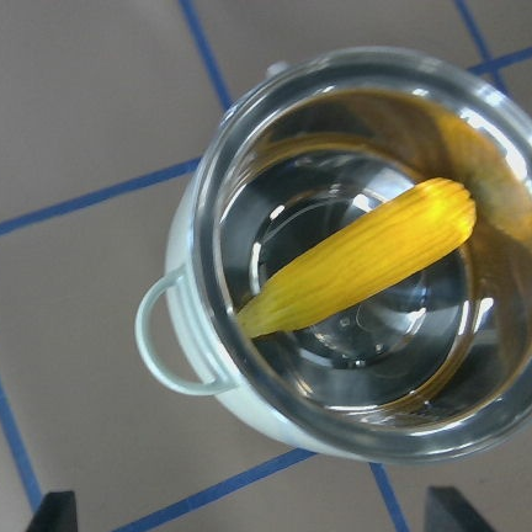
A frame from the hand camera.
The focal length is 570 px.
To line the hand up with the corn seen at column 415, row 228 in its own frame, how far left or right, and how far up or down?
Right 120 mm, up 80 mm

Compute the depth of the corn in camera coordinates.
354 mm

